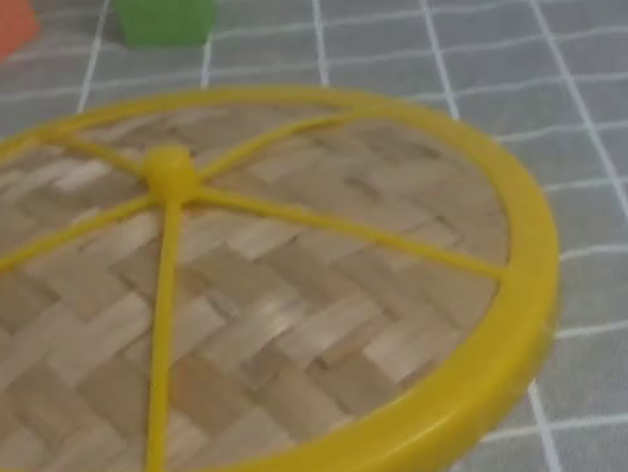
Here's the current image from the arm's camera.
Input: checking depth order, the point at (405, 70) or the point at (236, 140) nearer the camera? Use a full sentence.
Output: Between the point at (405, 70) and the point at (236, 140), the one that comes first in depth is the point at (236, 140).
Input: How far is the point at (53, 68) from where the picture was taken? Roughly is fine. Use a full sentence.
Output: From the look of it, the point at (53, 68) is 0.53 m from the camera.
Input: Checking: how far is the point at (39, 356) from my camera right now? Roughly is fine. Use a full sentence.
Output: Along the camera's viewing axis, the point at (39, 356) is 0.33 m out.
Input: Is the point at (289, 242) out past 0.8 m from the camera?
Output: no
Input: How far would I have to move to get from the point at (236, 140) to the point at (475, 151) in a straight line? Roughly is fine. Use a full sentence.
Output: The distance separating the point at (236, 140) and the point at (475, 151) is roughly 0.08 m.
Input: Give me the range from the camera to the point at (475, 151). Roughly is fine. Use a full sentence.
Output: The camera sees the point at (475, 151) at a depth of 0.40 m.
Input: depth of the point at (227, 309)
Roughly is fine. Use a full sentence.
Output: The point at (227, 309) lies at roughly 0.33 m from the camera.
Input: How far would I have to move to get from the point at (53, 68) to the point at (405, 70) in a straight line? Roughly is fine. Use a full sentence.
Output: Going straight from the point at (53, 68) to the point at (405, 70) covers 0.16 m.
